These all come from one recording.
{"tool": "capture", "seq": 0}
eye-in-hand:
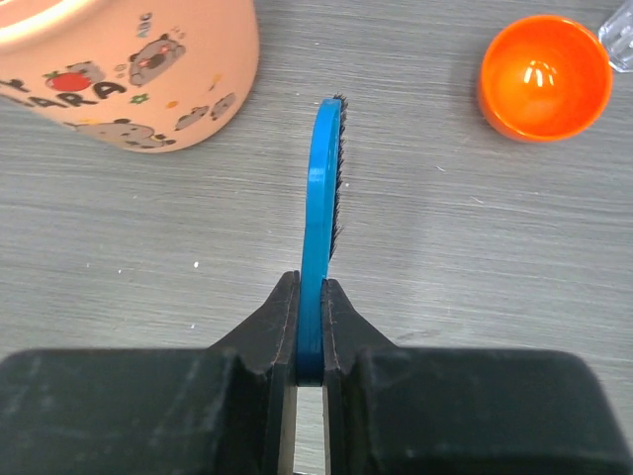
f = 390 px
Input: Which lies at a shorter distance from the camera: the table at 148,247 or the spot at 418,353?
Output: spot at 418,353
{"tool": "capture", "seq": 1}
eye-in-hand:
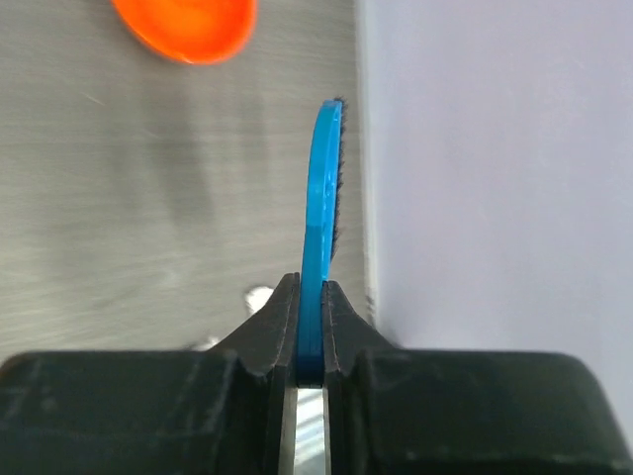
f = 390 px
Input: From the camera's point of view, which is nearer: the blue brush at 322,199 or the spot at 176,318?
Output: blue brush at 322,199
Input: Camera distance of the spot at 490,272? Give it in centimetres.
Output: 40.1
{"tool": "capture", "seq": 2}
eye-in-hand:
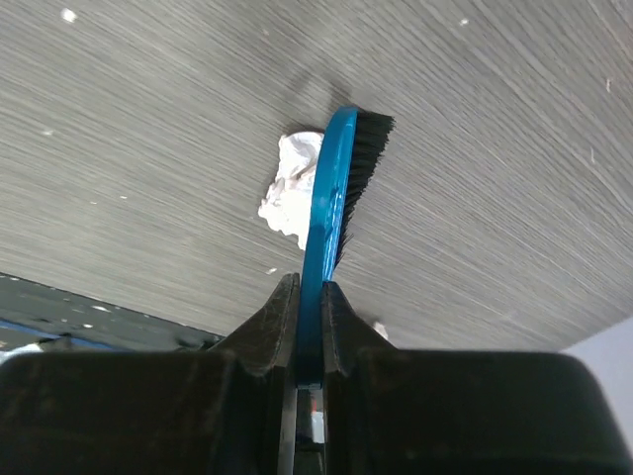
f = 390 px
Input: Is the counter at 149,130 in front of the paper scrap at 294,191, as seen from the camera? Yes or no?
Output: Yes
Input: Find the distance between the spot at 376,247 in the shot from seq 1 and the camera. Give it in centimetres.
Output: 53.5
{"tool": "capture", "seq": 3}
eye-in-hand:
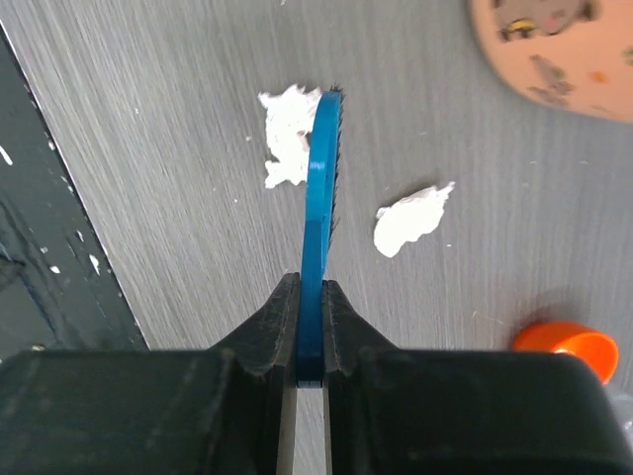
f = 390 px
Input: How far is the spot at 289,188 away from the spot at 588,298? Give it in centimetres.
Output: 37.3
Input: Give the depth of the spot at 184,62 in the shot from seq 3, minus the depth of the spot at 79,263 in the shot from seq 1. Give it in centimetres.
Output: -5.8
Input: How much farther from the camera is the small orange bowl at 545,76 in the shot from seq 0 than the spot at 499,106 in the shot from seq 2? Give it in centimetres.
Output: 15.2
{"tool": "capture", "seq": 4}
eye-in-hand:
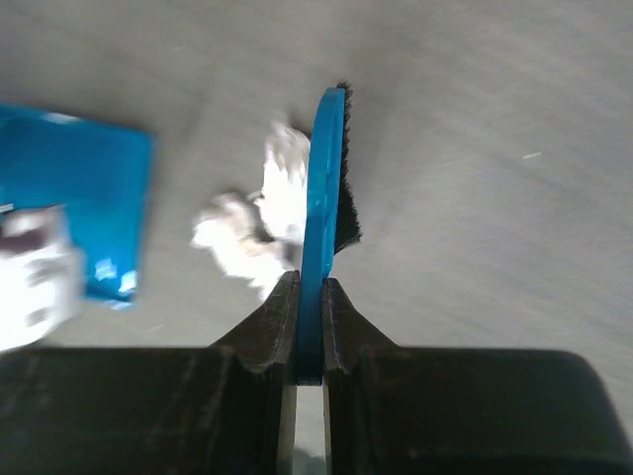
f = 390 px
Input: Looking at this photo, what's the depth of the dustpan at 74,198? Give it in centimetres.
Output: 26.1
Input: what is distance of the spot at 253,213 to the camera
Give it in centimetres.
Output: 25.6
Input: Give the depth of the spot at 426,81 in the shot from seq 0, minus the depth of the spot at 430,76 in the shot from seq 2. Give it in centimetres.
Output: 19.7
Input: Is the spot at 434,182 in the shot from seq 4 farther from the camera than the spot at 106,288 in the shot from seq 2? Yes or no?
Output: No
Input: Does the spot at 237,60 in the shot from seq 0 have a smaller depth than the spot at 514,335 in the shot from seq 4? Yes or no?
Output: No
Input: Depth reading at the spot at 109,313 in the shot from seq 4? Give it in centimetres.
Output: 29.4
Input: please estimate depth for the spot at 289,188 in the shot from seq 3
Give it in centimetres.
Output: 31.2
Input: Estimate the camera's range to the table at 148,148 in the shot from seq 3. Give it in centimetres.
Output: 27.7
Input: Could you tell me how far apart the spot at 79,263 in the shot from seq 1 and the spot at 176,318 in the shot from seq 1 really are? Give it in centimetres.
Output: 9.7
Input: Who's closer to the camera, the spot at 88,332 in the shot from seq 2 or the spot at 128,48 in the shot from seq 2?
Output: spot at 128,48 in the shot from seq 2
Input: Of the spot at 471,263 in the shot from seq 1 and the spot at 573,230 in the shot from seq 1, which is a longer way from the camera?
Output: spot at 471,263 in the shot from seq 1
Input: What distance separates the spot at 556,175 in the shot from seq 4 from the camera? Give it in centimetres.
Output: 23.4
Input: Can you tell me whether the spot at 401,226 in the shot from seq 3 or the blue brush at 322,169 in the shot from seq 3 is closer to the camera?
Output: blue brush at 322,169 in the shot from seq 3
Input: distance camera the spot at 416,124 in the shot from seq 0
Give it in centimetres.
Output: 39.2
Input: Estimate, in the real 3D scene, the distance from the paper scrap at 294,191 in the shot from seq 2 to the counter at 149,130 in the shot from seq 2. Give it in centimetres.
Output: 8.5
